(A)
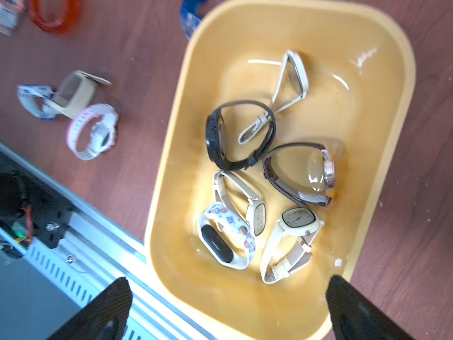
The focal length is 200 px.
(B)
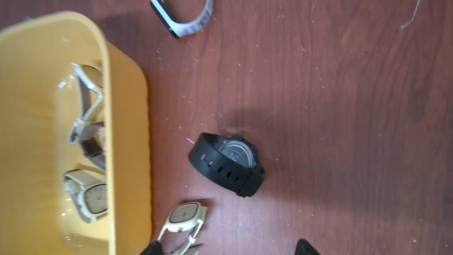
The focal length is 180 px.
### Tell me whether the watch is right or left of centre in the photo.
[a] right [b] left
[b]

